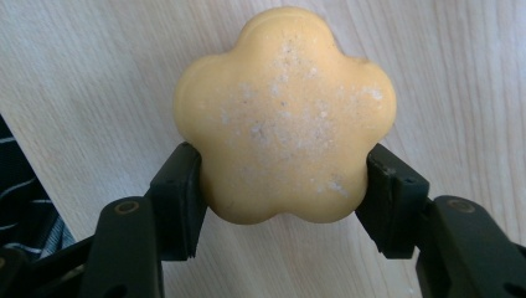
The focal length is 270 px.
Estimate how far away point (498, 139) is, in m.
0.122
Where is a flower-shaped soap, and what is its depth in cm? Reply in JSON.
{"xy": [285, 104], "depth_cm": 7.1}
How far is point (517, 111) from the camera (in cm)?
12.0
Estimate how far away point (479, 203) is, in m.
0.127
